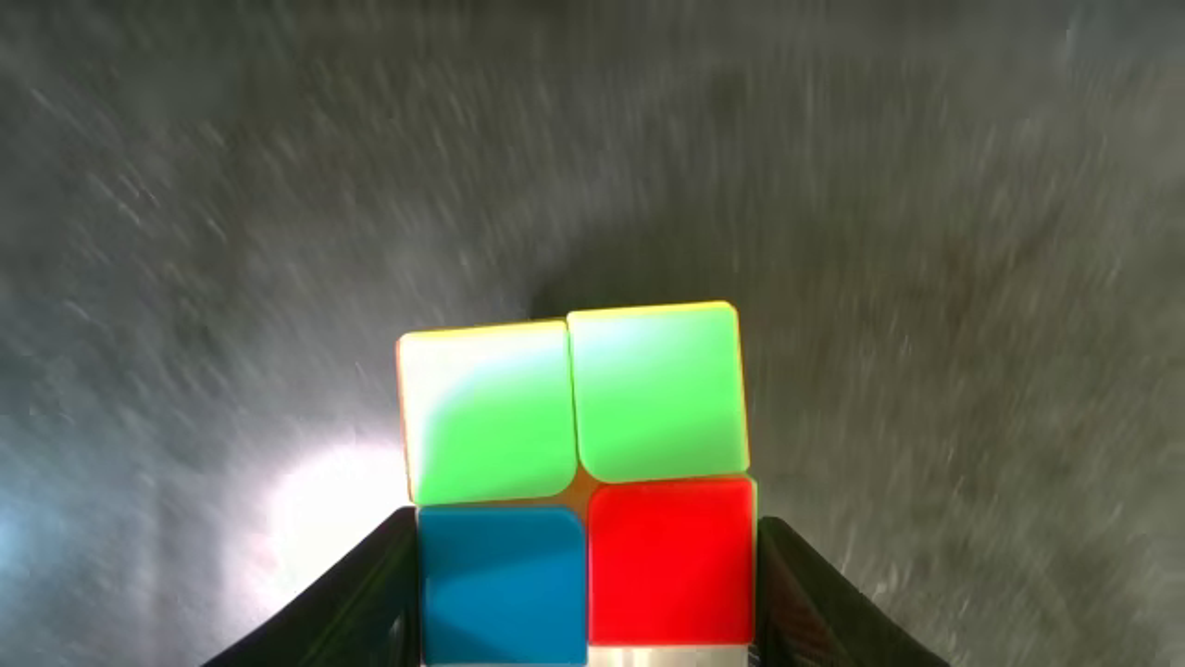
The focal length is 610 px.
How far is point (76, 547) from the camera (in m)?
0.165
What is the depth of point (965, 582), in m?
0.174
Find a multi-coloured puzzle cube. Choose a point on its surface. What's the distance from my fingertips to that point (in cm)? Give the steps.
Where the fingertips would meet: at (591, 525), depth: about 9.9 cm
Multi-coloured puzzle cube: at (582, 490), depth: about 8.7 cm
Forward = object depth - fingertip depth = 8.7 - 9.9 = -1.2 cm
Right of the fingertips: about -0.1 cm
Down from the fingertips: about -0.9 cm
Straight-line distance = sqrt(forward^2 + right^2 + down^2) = sqrt((-1.2)^2 + (-0.1)^2 + (-0.9)^2) = 1.5 cm
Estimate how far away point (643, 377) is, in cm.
8.8
